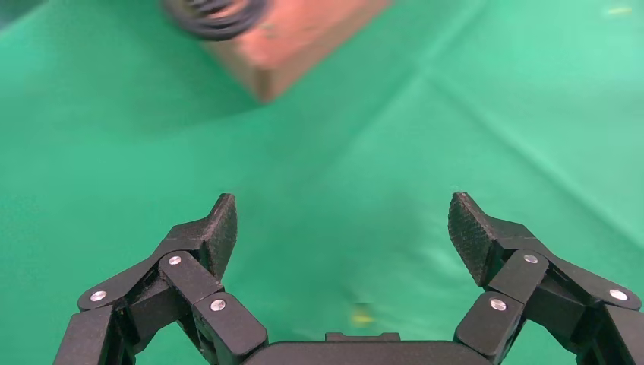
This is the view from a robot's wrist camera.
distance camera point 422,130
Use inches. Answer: ~10.1 inches
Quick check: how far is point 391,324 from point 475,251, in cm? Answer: ~11.8 centimeters
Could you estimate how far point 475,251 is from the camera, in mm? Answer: ~129 millimeters
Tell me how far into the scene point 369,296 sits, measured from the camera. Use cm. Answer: ~22.8 centimeters
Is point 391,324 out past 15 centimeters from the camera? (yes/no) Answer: Yes
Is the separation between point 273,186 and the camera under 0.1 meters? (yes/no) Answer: No
